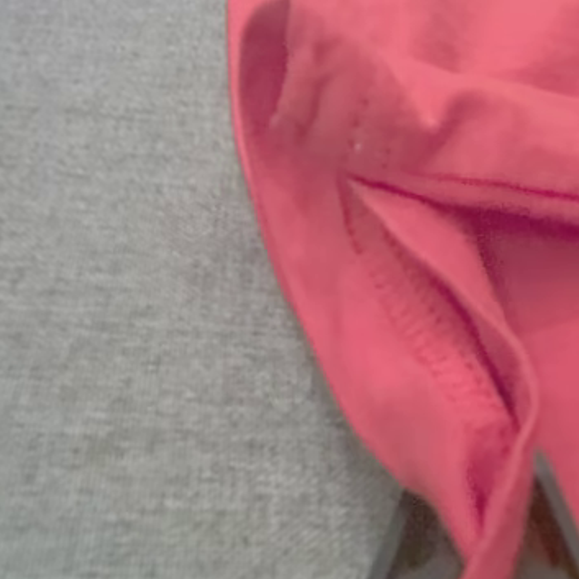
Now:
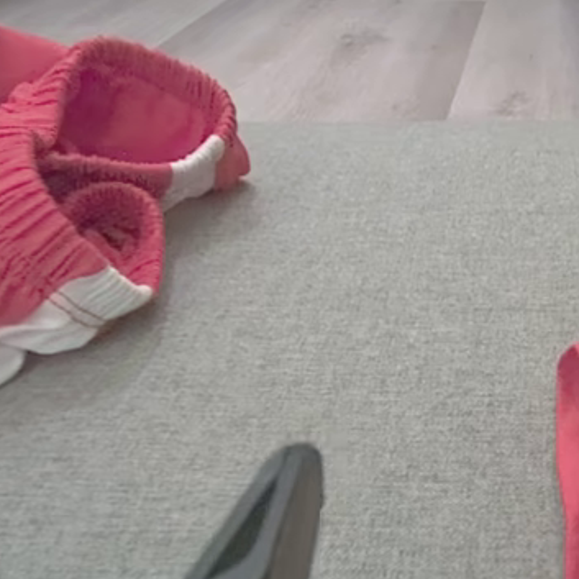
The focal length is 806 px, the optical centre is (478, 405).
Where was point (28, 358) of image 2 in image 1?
out of view
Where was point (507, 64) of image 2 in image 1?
out of view
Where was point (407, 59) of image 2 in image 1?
out of view
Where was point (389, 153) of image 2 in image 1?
out of view
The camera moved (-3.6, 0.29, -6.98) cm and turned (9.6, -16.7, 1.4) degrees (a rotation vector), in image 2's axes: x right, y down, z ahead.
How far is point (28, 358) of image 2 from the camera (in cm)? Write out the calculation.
In image 1: out of view, so can't triangulate
Depth by eye ≈ 21.3 cm
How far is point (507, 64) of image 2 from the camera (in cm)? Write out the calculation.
In image 1: out of view, so can't triangulate
Depth by eye ≈ 168.0 cm
